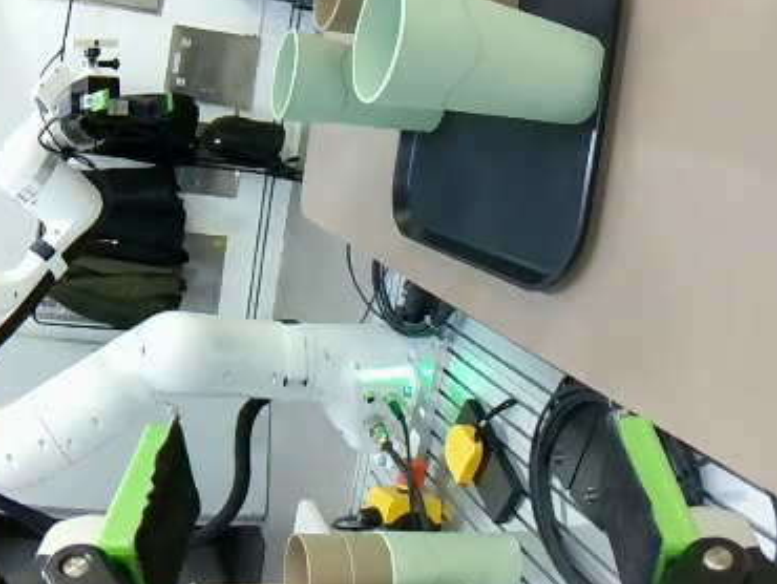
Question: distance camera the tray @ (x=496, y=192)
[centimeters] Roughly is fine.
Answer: 63 centimeters

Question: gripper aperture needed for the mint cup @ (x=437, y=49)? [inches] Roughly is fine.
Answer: 3 inches

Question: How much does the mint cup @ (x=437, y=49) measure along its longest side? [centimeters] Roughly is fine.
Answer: 17 centimeters

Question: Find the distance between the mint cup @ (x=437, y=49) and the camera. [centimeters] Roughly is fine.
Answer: 44 centimeters

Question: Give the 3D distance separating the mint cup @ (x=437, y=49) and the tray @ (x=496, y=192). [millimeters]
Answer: 212 millimeters

